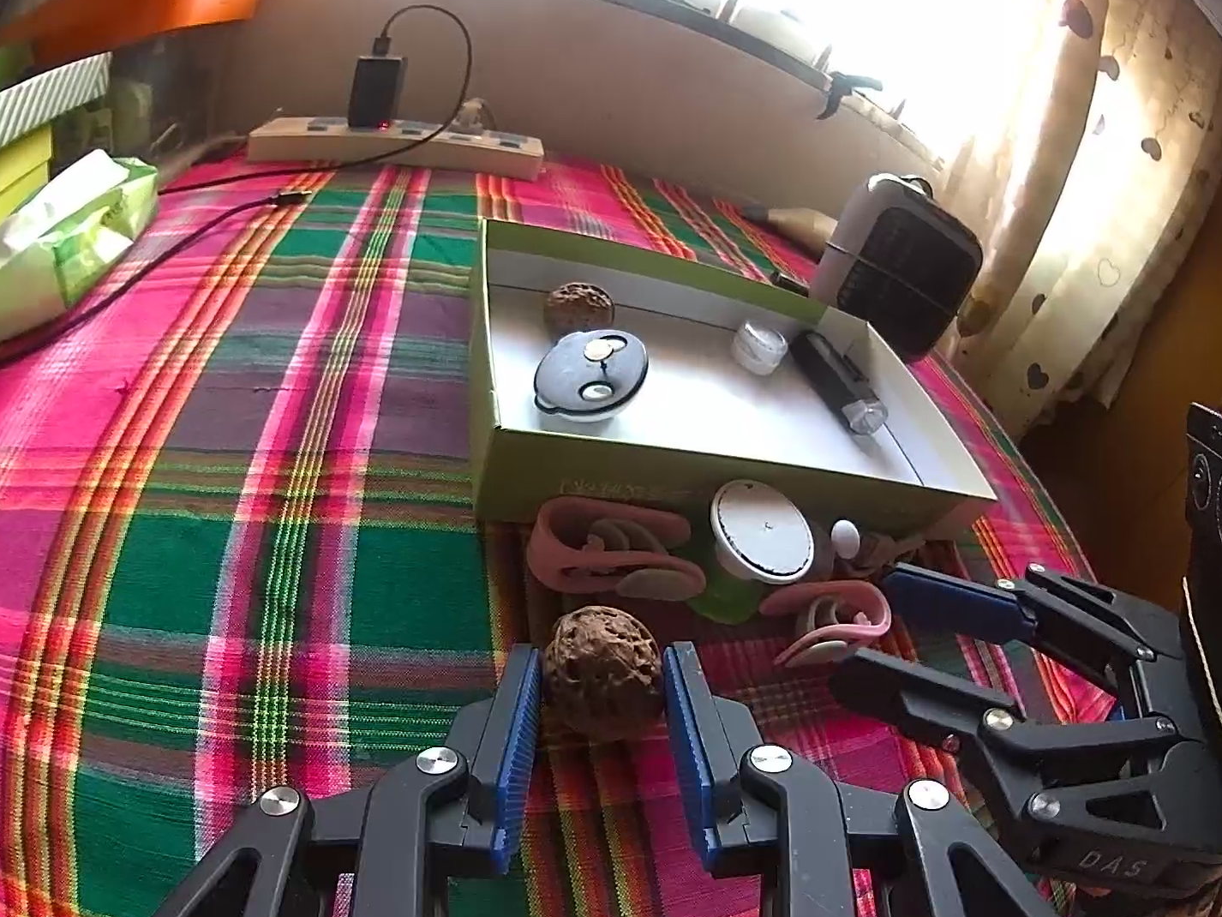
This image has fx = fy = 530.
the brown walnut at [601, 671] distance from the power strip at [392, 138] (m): 0.420
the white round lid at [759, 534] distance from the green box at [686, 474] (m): 0.026
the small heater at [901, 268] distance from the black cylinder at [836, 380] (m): 0.144
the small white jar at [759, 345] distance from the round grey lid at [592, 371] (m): 0.115
